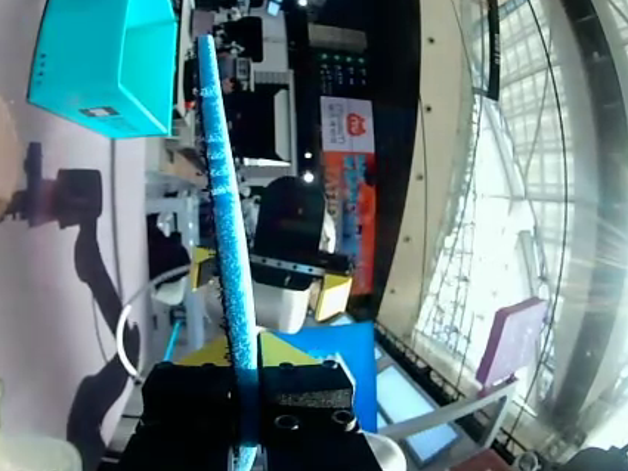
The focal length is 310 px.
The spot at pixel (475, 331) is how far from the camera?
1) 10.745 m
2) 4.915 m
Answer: 2) 4.915 m
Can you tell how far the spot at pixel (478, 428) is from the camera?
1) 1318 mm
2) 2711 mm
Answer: 2) 2711 mm
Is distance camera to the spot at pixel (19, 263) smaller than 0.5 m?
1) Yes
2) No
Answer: 1) Yes
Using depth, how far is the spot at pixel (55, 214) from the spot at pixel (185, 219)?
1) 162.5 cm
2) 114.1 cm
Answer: 1) 162.5 cm
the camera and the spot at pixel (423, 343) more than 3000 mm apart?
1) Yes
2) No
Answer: 1) Yes
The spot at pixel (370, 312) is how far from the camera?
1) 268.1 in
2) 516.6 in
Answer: 1) 268.1 in
